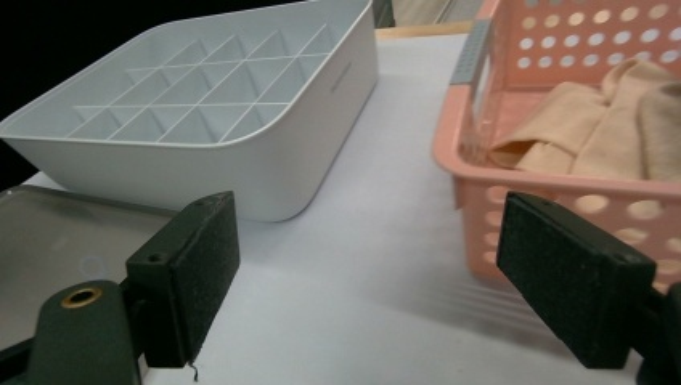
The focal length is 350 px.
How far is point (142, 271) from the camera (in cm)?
6.4
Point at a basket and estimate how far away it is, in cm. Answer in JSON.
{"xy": [482, 185], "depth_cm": 13.4}
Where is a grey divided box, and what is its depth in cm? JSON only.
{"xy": [280, 161], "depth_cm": 21.4}
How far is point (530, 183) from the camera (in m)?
0.121
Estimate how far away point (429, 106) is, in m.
0.311
